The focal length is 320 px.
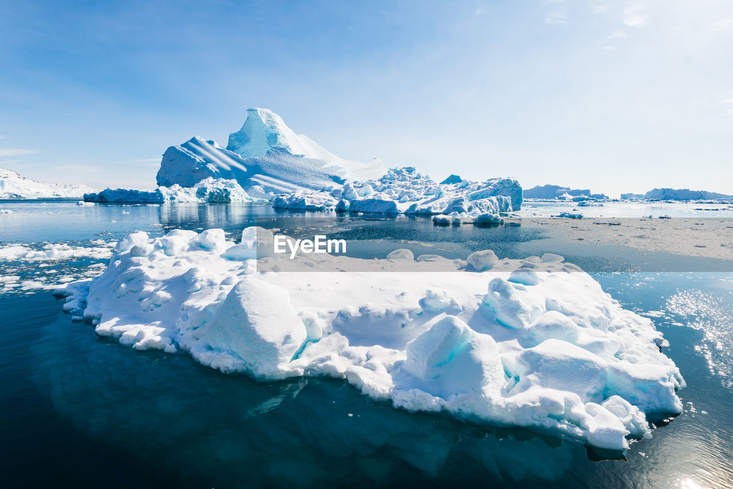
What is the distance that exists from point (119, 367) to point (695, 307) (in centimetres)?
1443

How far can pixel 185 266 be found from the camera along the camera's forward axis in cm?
859

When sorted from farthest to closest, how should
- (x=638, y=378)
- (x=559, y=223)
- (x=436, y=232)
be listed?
(x=559, y=223)
(x=436, y=232)
(x=638, y=378)

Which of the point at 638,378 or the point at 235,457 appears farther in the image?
the point at 638,378

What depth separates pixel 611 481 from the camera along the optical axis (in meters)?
3.68

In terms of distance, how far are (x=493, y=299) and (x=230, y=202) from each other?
77.9 meters

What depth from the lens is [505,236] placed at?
24.6m

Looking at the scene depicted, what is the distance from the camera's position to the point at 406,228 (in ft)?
95.9

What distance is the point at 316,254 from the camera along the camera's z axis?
12.1 m

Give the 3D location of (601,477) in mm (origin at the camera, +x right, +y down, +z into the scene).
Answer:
(2770, 2756, 3723)

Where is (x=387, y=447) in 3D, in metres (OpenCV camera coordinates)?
(0.28, 2.62, 4.07)

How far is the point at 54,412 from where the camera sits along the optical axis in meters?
4.50

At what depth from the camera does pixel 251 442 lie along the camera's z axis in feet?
13.4

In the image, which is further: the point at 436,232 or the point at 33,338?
the point at 436,232

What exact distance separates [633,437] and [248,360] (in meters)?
5.90

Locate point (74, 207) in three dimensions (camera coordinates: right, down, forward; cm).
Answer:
(-4403, -556, 4747)

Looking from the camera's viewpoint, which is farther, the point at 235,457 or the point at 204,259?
the point at 204,259

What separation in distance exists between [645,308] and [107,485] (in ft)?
39.8

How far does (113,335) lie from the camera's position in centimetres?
668

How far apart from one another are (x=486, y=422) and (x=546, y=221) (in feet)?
123

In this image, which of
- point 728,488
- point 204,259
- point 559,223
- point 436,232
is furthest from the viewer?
point 559,223

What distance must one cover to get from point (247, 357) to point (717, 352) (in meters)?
9.55

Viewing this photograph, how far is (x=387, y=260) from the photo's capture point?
39.2ft
